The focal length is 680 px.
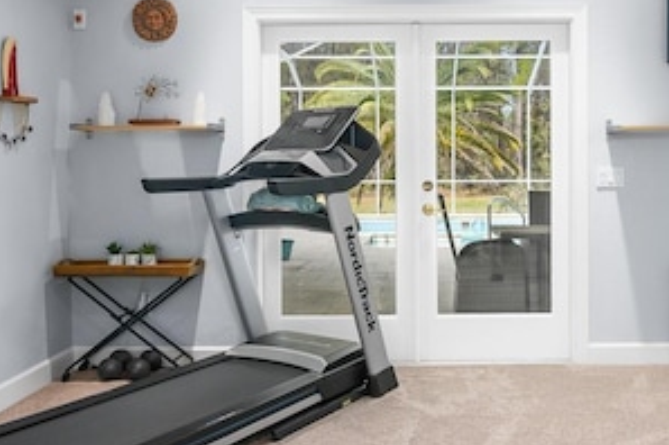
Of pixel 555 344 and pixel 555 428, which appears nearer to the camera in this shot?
pixel 555 428

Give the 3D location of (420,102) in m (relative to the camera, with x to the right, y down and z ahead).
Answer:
(0.54, -0.74, 4.09)

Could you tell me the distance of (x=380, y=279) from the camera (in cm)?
422

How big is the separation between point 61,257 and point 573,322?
3.06 metres

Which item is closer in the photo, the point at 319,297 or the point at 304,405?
the point at 304,405

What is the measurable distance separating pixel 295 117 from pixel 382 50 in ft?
2.85

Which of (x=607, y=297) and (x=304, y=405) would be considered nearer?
(x=304, y=405)

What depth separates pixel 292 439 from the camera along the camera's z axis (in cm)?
312

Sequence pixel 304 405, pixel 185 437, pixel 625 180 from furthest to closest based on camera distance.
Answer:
pixel 625 180 > pixel 304 405 > pixel 185 437

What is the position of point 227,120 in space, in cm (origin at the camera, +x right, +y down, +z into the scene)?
(-61, -61, 411)

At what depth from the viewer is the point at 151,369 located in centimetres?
401

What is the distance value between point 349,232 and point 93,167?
1686mm

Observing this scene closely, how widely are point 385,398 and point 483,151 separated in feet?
5.11

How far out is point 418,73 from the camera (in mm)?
4071

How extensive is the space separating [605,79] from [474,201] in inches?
41.7

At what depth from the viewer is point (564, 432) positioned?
9.87ft

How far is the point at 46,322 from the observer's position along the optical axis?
407 centimetres

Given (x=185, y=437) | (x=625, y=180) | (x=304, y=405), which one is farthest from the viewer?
(x=625, y=180)

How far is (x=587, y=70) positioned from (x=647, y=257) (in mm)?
1171

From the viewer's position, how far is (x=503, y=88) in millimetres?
4036

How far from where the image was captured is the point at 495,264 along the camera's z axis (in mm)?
4097

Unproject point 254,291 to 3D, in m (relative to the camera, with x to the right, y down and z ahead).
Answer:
(-0.44, 0.39, 4.05)

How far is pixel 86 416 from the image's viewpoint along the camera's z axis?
9.94ft
